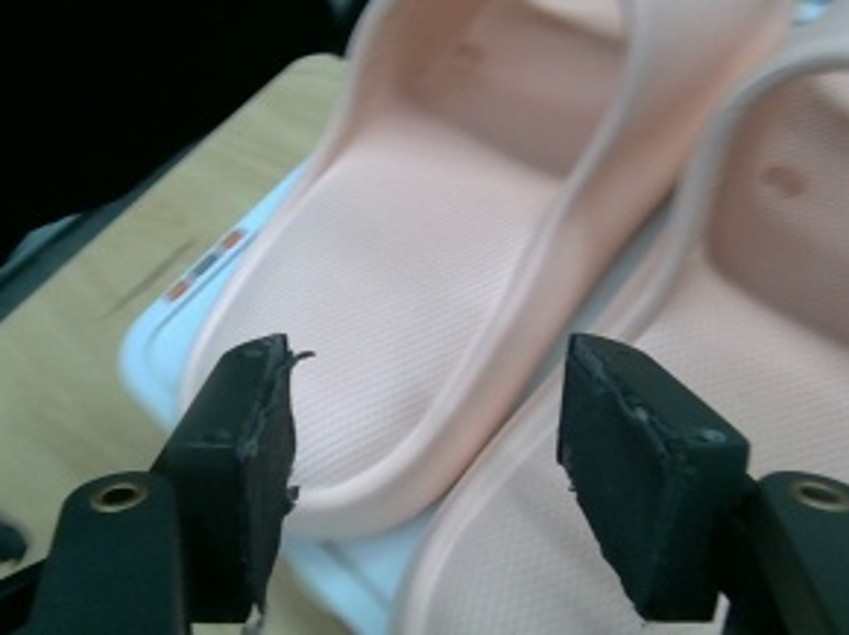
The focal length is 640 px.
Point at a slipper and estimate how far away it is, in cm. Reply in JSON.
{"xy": [496, 162], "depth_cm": 20.1}
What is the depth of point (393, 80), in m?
0.210
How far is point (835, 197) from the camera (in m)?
0.165
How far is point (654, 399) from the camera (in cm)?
8.1
